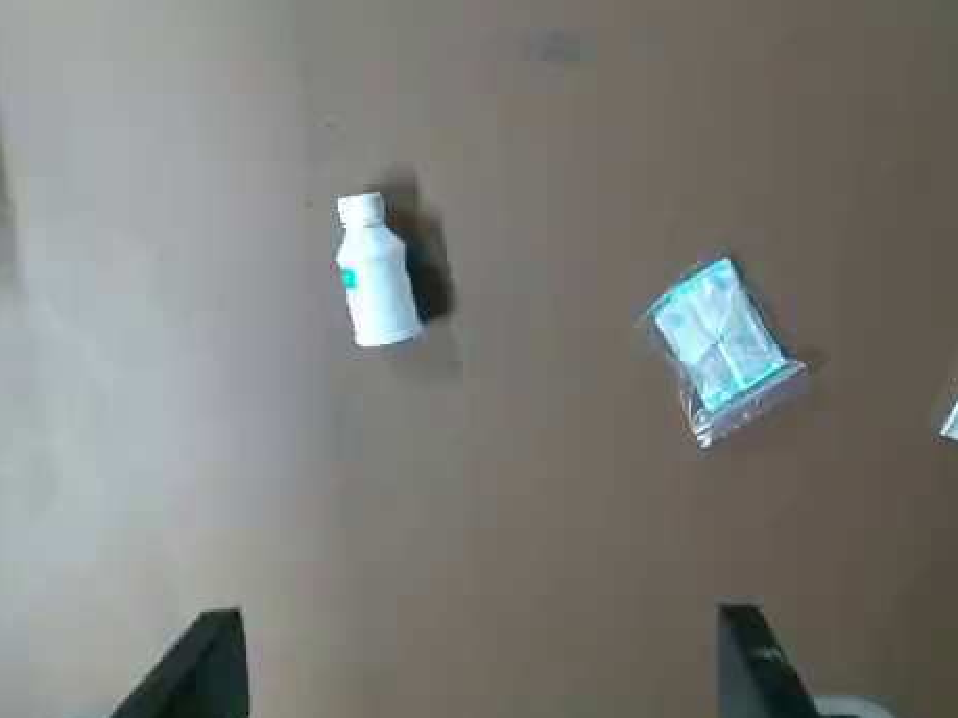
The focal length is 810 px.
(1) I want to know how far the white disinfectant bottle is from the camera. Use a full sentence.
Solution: The depth of the white disinfectant bottle is 52.8 cm.
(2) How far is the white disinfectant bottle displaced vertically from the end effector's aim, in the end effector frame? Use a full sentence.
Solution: Aligning the fingers with the white disinfectant bottle, as seen in the wrist camera, takes a vertical move of 6.0 cm up.
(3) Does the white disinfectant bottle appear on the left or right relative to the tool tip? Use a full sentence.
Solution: With respect to the fingers, the white disinfectant bottle is located on the left.
